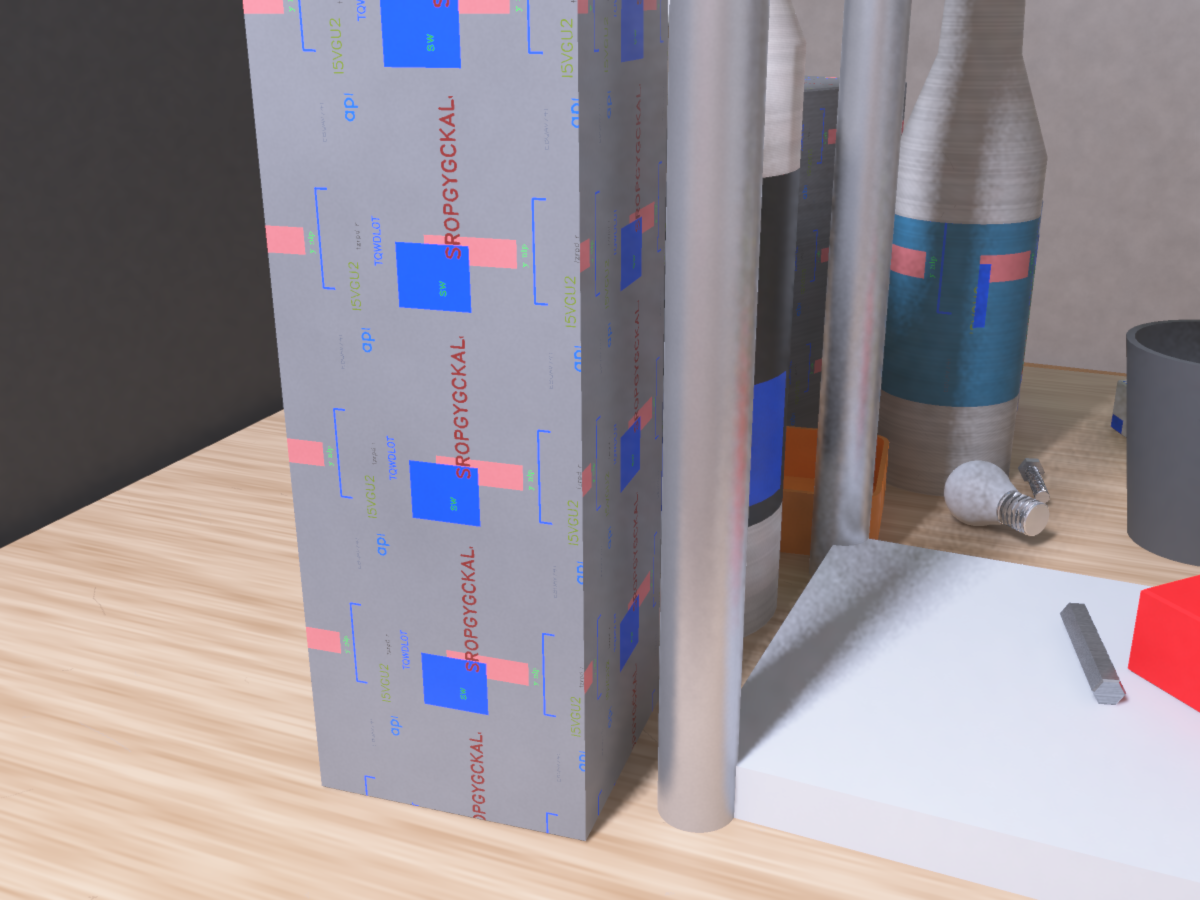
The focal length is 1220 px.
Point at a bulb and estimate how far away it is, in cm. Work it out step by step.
Location: (992, 499)
Opposite edges: (945, 487), (1046, 505)
Size in pixels = √((1046 − 945)² + (505 − 487)²) = 103 px
Actual size ≈ 3.9 cm
Distance = focal length × actual size ÷ size in pixels = 1220 × 3.9 ÷ 103 = 46.2 cm
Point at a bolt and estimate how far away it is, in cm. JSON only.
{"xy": [1034, 478], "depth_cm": 51.5}
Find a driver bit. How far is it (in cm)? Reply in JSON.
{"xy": [1092, 654], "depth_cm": 34.6}
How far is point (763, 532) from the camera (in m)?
0.396
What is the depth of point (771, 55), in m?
0.340
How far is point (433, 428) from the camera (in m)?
0.279
